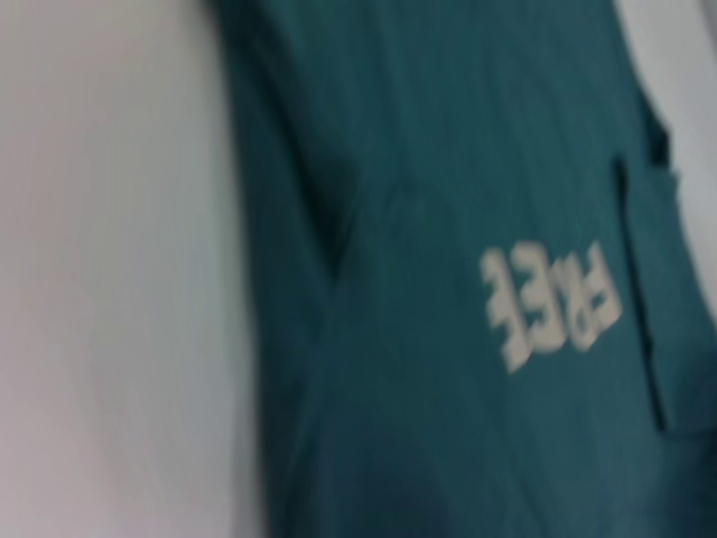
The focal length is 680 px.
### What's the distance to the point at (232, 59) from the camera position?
About 0.253m.

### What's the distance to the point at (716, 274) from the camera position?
About 0.615m.

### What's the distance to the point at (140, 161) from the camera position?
About 0.211m.

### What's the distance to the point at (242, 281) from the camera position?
About 0.226m.

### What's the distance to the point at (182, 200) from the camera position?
About 0.218m.

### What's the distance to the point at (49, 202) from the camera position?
About 0.186m.

